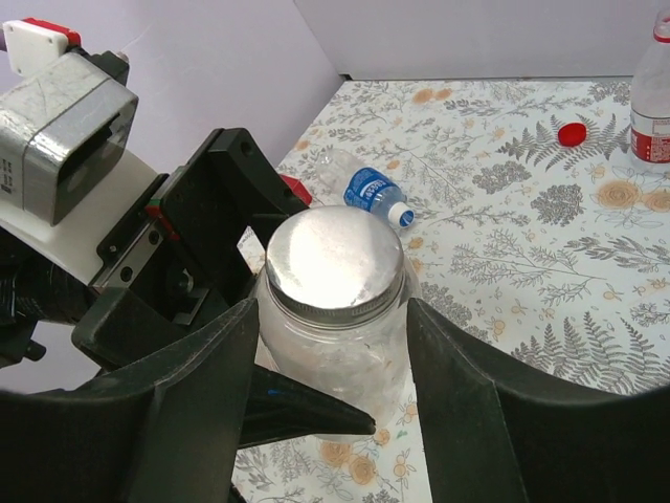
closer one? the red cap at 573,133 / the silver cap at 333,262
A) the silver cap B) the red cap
A
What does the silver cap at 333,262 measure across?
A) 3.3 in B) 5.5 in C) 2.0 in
C
